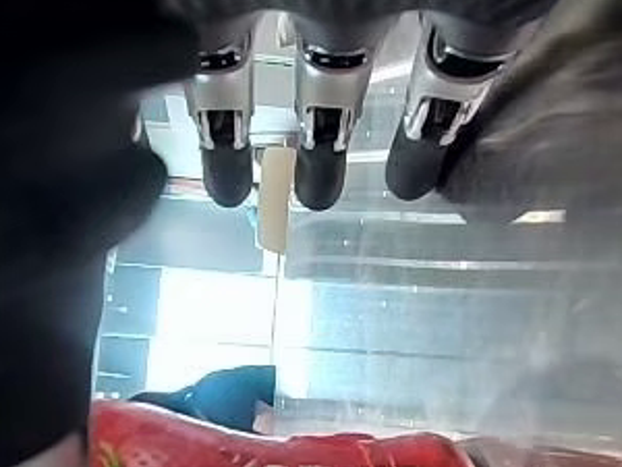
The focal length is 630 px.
How much extra distance from the camera does pixel x=361, y=301 have compared with pixel x=461, y=405? Around 11.7 cm
the camera and pixel x=173, y=57 more than 8 cm apart? Write 1 for yes and 0 for no. 0
How far off is pixel x=173, y=57 from pixel x=475, y=94? Around 8.8 cm
pixel x=475, y=94 or pixel x=602, y=422 nearer to camera Pixel x=602, y=422
How far off is pixel x=457, y=150 from whoever took this picture? Around 17.6 cm
What's the camera's distance to pixel x=509, y=272? Around 13.2 cm
Pixel x=602, y=422 and pixel x=509, y=272: distance? Around 4.2 cm
